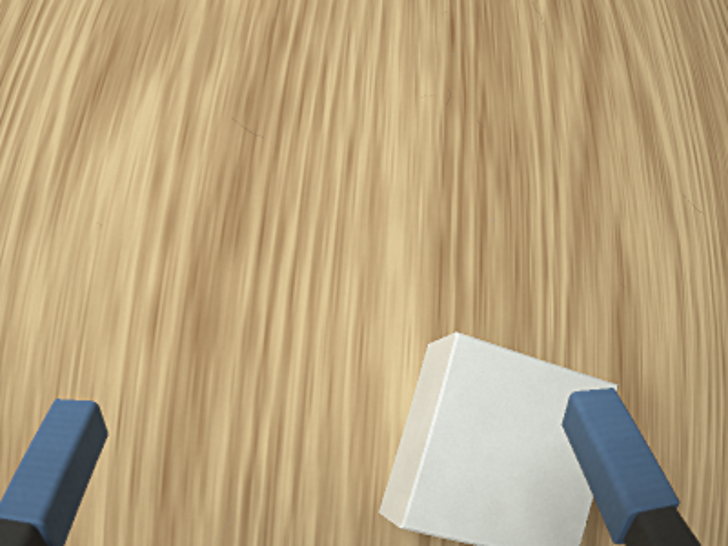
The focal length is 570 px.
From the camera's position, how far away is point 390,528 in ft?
0.60

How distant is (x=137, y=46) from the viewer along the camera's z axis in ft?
0.69

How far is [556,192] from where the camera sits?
0.752 ft

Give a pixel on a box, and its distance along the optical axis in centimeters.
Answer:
(492, 452), 16.6 centimeters

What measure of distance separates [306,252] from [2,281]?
11.3 centimetres

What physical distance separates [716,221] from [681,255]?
34 mm

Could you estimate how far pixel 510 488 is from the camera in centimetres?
16.4

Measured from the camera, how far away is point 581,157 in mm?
237

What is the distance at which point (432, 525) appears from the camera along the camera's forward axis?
157mm

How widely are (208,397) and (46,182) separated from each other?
101mm

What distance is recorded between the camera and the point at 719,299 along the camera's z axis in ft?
0.77

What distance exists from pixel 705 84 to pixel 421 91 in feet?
0.57

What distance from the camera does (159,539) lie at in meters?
0.17

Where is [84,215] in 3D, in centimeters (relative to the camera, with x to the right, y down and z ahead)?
(-10.1, -2.0, 19.0)

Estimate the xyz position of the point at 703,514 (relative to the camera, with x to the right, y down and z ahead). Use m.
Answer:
(0.149, 0.107, 0.207)
